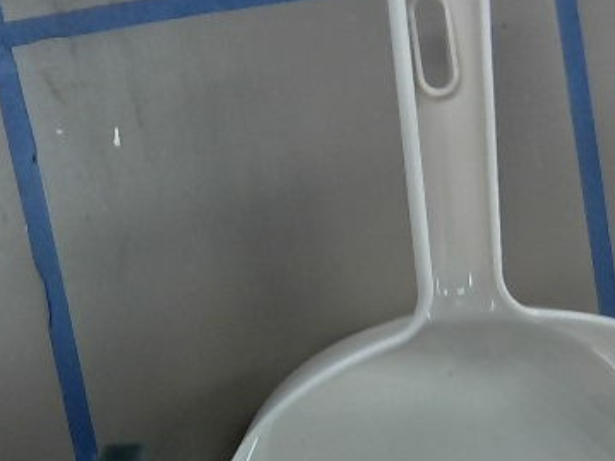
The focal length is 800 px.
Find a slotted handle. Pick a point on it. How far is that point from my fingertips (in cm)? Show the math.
Where the fingertips would meet: at (385, 448), depth ≈ 15.9 cm
Slotted handle: at (458, 182), depth ≈ 29.1 cm
Ahead = object depth - fingertip depth = 29.1 - 15.9 = 13.2 cm
Right of the fingertips ≈ 3.6 cm
Down from the fingertips ≈ -6.5 cm
Straight-line distance = √(ahead² + right² + down²) = √(13.2² + 3.6² + (-6.5)²) = 15.1 cm
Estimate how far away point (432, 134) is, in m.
0.29
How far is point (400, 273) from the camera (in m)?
0.35
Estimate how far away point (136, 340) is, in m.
0.34
